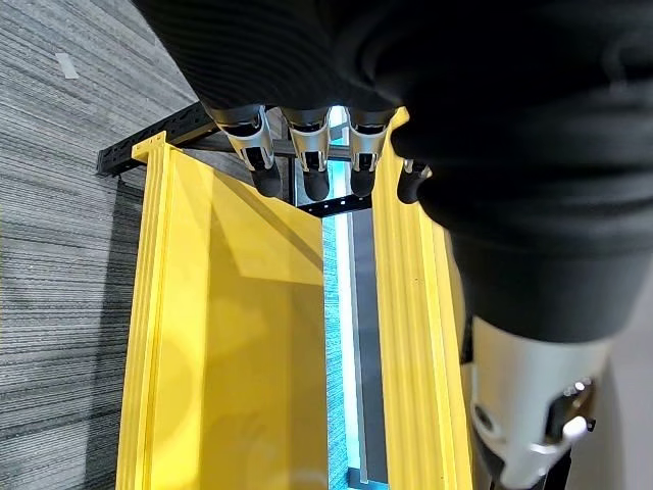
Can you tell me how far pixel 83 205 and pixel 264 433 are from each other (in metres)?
0.45

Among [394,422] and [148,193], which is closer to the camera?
[394,422]

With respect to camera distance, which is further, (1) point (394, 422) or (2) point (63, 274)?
(2) point (63, 274)

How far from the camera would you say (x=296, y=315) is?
0.64 metres

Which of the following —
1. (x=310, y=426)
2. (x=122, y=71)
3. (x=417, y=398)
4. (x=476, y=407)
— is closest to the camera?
(x=476, y=407)

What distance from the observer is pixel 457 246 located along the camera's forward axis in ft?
0.21

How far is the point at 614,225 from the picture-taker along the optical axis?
0.05m

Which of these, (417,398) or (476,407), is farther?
(417,398)

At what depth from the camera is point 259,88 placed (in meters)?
0.08

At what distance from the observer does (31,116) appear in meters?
0.42

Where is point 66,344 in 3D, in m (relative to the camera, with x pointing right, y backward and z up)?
(-0.366, -0.440, -0.111)

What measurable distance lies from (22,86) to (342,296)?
0.81 m

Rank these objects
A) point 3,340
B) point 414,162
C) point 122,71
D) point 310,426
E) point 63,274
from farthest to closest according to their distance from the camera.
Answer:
point 310,426
point 122,71
point 63,274
point 3,340
point 414,162

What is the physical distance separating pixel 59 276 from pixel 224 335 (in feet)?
0.77

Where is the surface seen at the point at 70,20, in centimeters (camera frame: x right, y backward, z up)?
(-39.6, -47.5, 36.6)

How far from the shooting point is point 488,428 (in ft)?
0.25

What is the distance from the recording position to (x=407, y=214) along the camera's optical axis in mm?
273

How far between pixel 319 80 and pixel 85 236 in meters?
0.54

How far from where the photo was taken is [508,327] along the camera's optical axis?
62 mm

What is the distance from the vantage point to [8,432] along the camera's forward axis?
378 mm

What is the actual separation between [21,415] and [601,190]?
0.58 meters

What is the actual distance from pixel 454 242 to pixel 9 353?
54.1 centimetres

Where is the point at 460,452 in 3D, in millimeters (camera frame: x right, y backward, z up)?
(94, -238, -140)
